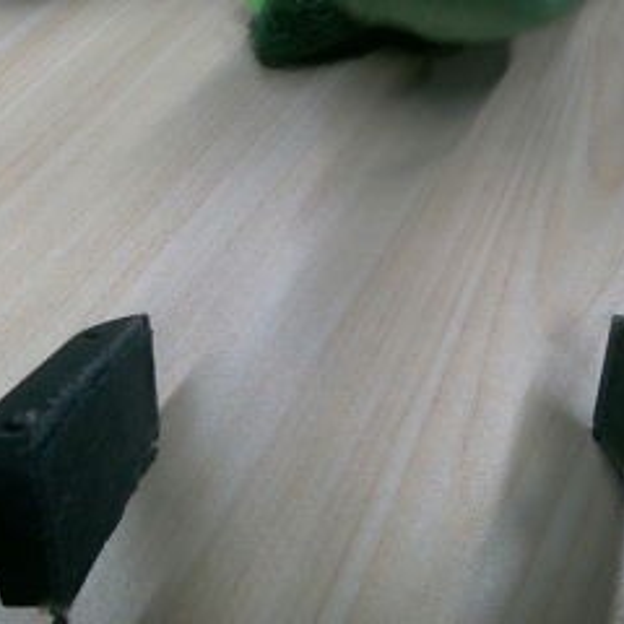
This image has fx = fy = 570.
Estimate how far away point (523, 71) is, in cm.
14.8
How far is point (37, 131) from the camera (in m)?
0.14
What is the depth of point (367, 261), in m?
0.12
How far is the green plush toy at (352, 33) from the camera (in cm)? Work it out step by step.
True span ≈ 6.6 cm
Edges: (253, 33), (518, 33)
Span in the image = 518 - 253 = 265 px
Depth = focal length * true span / span in the image = 570 * 6.6 / 265 = 14.2 cm
